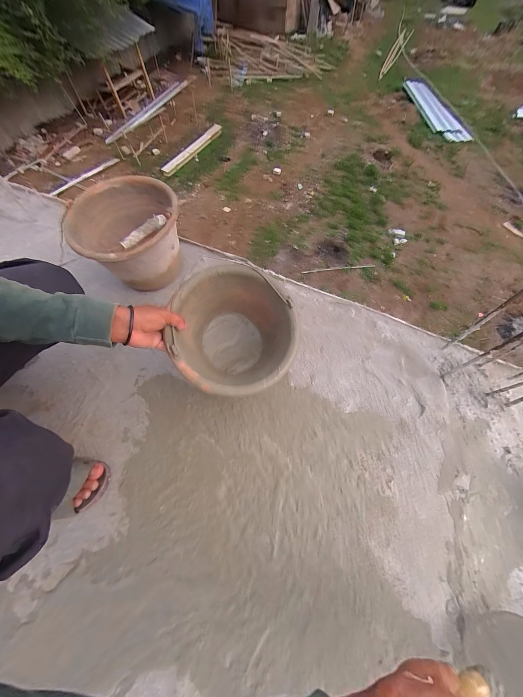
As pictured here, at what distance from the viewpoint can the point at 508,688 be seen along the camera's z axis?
33.7cm

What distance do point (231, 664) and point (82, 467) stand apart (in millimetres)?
433

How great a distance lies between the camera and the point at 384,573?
17.24 inches

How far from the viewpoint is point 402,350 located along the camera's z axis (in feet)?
2.06

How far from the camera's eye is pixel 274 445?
53.5 centimetres

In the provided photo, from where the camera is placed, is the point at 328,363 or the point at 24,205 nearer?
the point at 328,363

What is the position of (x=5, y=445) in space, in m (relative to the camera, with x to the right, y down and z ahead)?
(-0.222, 0.084, 0.210)

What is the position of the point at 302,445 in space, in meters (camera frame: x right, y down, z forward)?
(0.090, 0.212, 0.533)

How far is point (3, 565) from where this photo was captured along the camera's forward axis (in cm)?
23.0

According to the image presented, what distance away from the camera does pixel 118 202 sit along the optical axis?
0.67 metres

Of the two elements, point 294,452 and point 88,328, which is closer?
point 88,328

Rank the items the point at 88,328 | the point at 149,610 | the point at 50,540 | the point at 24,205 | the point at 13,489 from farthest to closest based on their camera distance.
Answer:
the point at 24,205
the point at 50,540
the point at 149,610
the point at 88,328
the point at 13,489

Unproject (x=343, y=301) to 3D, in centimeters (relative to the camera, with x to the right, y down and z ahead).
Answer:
(23.7, -13.6, 69.7)

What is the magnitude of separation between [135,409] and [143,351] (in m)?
0.15

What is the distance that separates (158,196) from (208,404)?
22.92 inches

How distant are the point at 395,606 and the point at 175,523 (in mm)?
420

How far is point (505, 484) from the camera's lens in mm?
509

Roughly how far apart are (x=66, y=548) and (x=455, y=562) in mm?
734

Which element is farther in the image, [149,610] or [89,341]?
[149,610]

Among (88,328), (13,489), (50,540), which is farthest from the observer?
(50,540)

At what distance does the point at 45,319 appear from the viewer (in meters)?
0.33

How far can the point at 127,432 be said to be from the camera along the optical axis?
22.02 inches

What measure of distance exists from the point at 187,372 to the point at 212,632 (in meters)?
0.44
